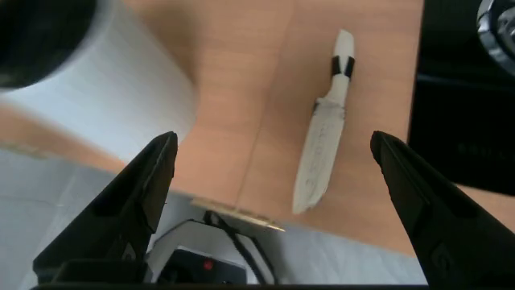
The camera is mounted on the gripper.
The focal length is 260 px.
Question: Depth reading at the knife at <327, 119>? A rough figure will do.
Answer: 0.34 meters

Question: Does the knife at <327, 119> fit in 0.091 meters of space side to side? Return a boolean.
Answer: true

